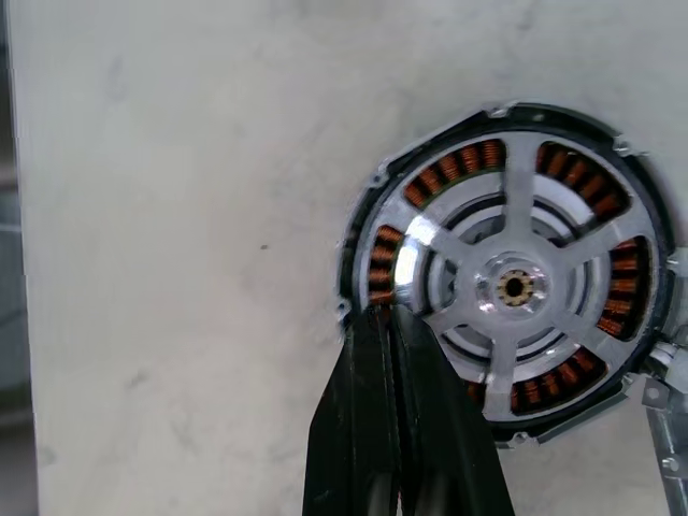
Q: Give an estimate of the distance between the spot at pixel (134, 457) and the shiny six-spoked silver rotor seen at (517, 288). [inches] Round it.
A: About 5 in
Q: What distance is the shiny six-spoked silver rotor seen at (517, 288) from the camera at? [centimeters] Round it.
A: About 10 cm
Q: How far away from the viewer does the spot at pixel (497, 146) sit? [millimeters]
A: About 96 mm
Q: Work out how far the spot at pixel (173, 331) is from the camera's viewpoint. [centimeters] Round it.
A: About 13 cm
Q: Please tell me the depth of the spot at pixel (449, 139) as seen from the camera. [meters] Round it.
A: About 0.10 m
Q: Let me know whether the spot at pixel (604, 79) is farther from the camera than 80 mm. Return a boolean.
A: True
